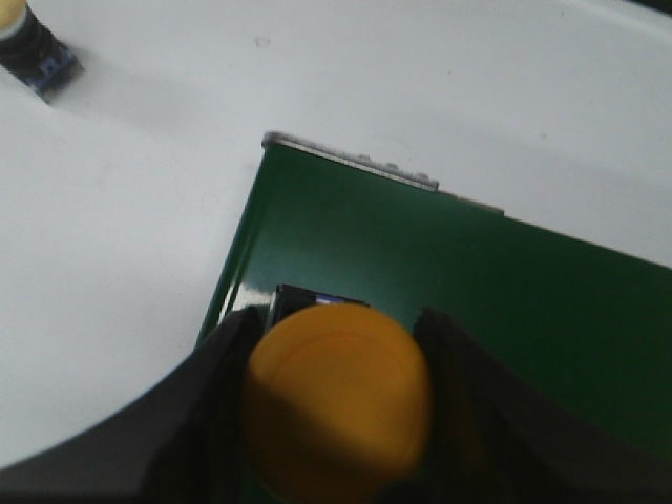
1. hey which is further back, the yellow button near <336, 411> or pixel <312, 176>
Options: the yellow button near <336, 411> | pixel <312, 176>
pixel <312, 176>
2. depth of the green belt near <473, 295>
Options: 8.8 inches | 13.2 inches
8.8 inches
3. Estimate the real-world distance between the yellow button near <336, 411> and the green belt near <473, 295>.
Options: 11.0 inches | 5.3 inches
5.3 inches
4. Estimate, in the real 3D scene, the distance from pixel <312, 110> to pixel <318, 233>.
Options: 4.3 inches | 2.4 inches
4.3 inches
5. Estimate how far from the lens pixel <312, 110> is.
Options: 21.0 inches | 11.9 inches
11.9 inches
